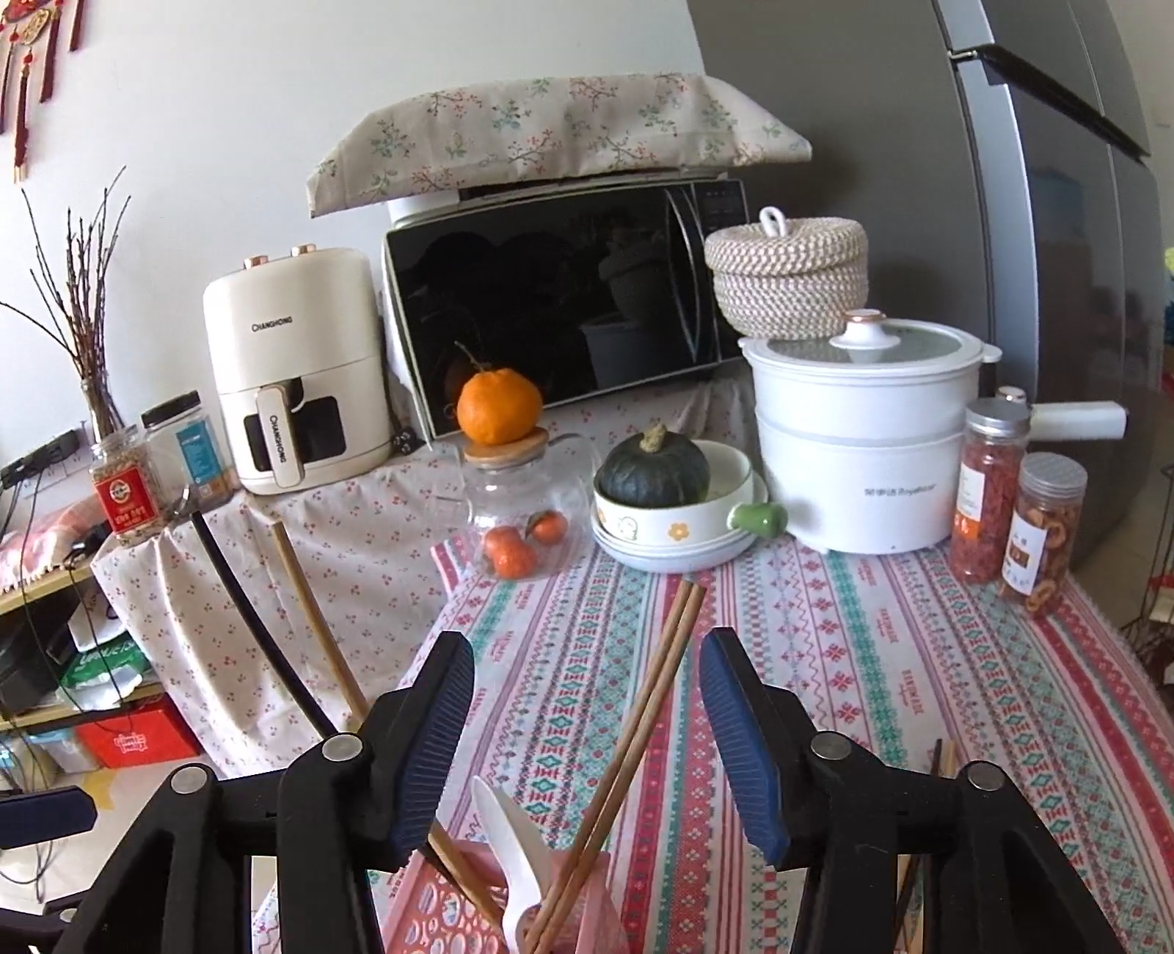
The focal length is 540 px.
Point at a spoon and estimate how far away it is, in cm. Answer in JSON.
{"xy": [513, 845], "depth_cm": 15.5}
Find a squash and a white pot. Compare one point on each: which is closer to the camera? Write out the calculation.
Squash: at (654, 471), depth ~ 47.9 cm
White pot: at (858, 441), depth ~ 40.0 cm
Depths: 40.0 < 47.9
Closer: white pot
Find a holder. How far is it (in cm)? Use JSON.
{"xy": [454, 916], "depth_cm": 17.4}
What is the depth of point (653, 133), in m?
0.54
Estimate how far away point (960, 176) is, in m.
0.46
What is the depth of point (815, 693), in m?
0.33
